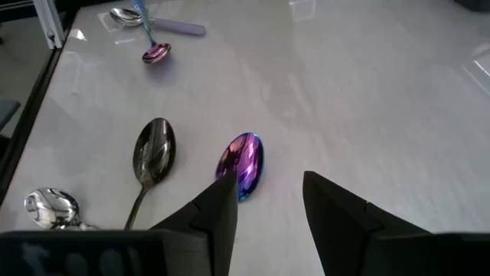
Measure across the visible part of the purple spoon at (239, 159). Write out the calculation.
True size ≈ 4.2 cm
Edge pixels: (227, 147), (258, 178)
Size in the image = √((258 − 227)² + (178 − 147)²) = 44 px
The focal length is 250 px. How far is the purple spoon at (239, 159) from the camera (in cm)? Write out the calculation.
Depth = focal length × true size ÷ size in the image = 250 × 4.2 ÷ 44 = 23.9 cm
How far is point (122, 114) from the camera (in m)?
0.301
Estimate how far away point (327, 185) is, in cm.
8.9
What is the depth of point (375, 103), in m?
0.275
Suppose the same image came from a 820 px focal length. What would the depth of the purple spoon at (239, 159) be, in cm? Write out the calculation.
Depth = focal length × true size ÷ size in the image = 820 × 4.2 ÷ 44 = 78.3 cm
